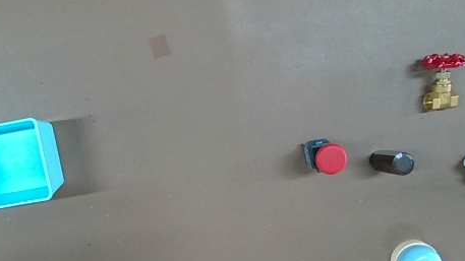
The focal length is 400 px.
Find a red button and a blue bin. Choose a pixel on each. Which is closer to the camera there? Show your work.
Red button: at (332, 155), depth ≈ 48.2 cm
Blue bin: at (0, 166), depth ≈ 57.8 cm
Compare the depths: 48.2 < 57.8
Answer: red button
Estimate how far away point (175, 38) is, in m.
0.548
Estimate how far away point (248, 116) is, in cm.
55.6
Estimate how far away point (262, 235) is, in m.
0.574
